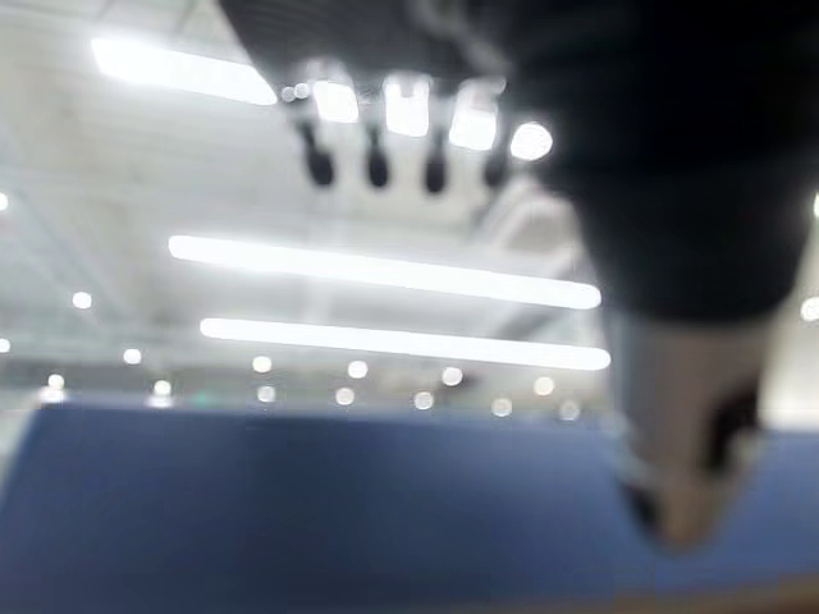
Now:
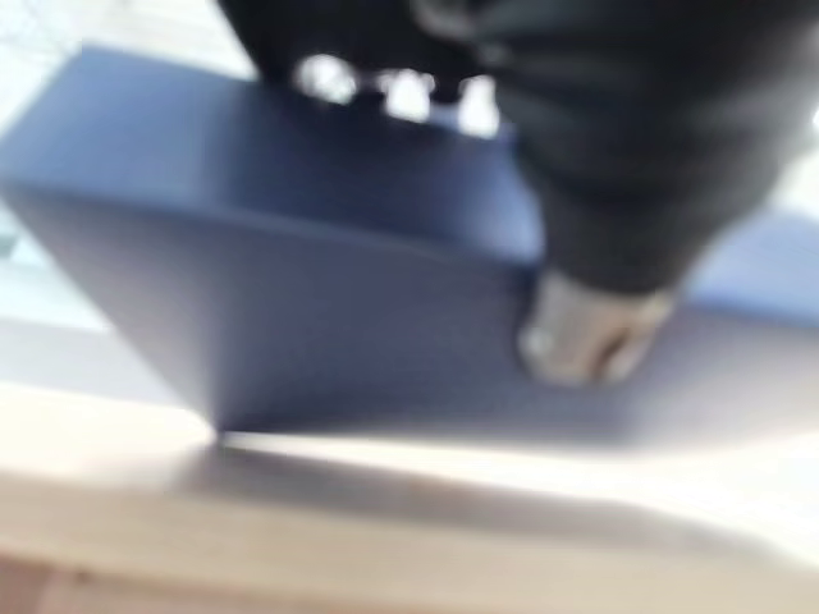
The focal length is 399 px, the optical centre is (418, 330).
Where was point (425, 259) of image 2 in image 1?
moved
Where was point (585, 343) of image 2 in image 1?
moved
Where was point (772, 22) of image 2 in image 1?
on the gripper
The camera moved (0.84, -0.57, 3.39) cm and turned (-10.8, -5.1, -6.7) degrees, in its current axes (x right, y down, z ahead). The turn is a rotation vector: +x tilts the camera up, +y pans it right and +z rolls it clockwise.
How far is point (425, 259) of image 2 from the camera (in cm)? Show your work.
Same point in image 1: it moved, so can't triangulate
Estimated depth ≈ 8.5 cm
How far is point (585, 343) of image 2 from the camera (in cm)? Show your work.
Same point in image 1: it moved, so can't triangulate
Estimated depth ≈ 8.9 cm
